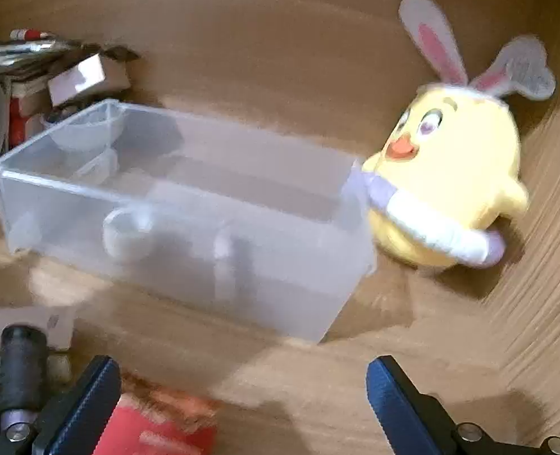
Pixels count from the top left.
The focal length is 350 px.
* **the point at (172, 347) observed depth (metres):** 0.193
* **the point at (42, 99) distance from lens (metres):** 0.312
* **the point at (341, 354) distance from viewpoint (metres):** 0.220
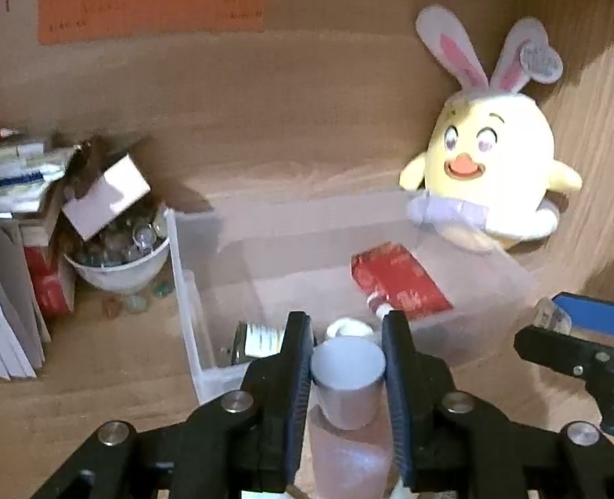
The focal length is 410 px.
* **the point at (370, 68) observed depth (metres):** 0.402
* **the point at (500, 302) distance from lens (metres):** 0.269
* **the point at (232, 248) distance from viewpoint (metres):** 0.354
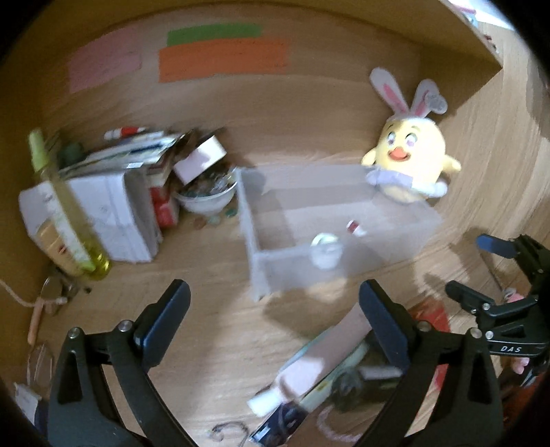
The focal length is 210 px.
* **the point at (423, 195) observed depth (metres):** 0.297
* **the point at (186, 200) distance from lens (metres):** 0.280
* **the point at (270, 86) distance from viewpoint (metres):** 0.298
